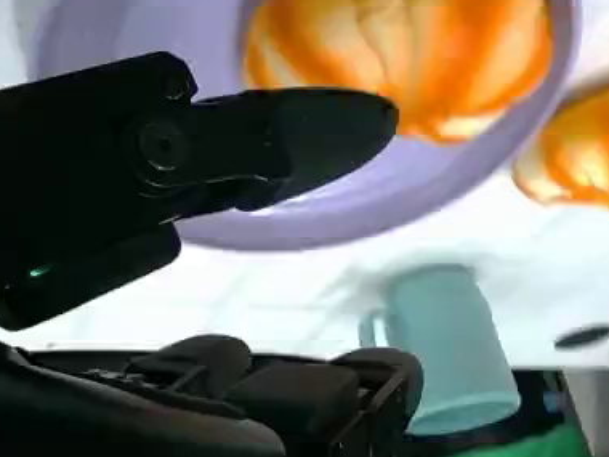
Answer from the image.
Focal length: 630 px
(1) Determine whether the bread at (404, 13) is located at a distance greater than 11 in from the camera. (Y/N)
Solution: N.
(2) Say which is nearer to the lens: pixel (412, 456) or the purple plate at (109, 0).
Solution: The purple plate at (109, 0).
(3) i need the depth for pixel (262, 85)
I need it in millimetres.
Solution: Roughly 224 mm.
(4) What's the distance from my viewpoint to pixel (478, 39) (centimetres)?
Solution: Roughly 19.4 cm.
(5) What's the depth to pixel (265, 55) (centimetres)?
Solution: Roughly 21.1 cm.
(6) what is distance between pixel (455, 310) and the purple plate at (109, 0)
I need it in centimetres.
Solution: Roughly 28.4 cm.
